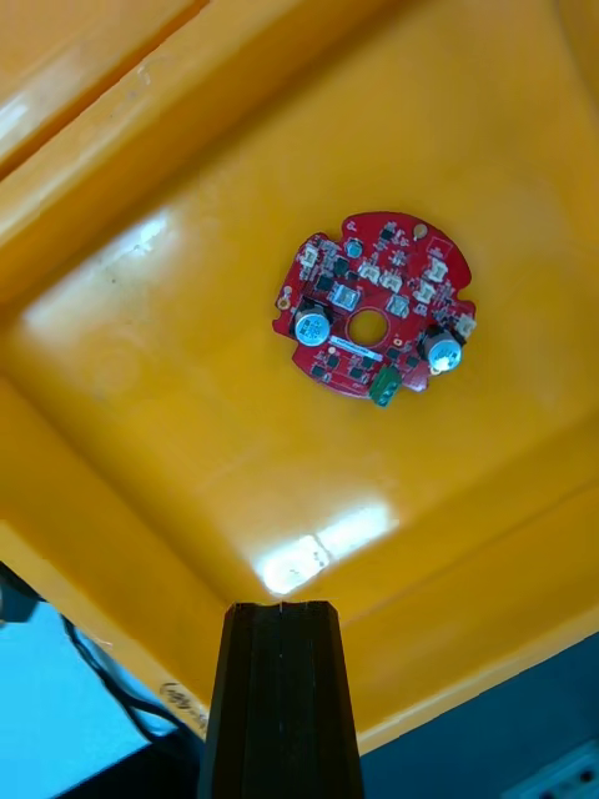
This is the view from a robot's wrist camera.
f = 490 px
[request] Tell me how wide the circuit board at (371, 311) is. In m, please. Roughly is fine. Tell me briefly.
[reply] For the circuit board at (371, 311), the width is 0.09 meters.
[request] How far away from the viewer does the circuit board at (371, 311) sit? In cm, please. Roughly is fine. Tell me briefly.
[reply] The estimated depth of the circuit board at (371, 311) from the camera is 23 centimeters.
